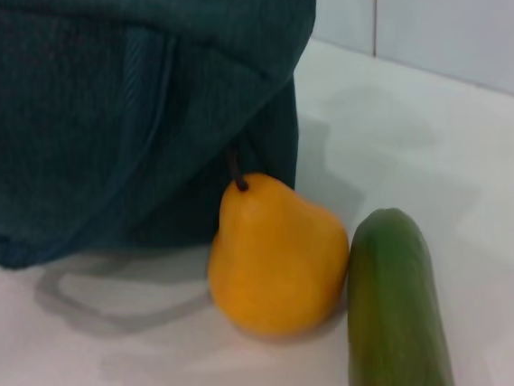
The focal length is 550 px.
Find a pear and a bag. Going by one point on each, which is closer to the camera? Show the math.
Pear: pixel (278, 260), depth ≈ 24.5 cm
Bag: pixel (124, 88), depth ≈ 19.3 cm
Comparison: 19.3 < 24.5
Answer: bag
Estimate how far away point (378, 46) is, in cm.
51.2
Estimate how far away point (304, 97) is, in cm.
46.5
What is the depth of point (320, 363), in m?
0.250
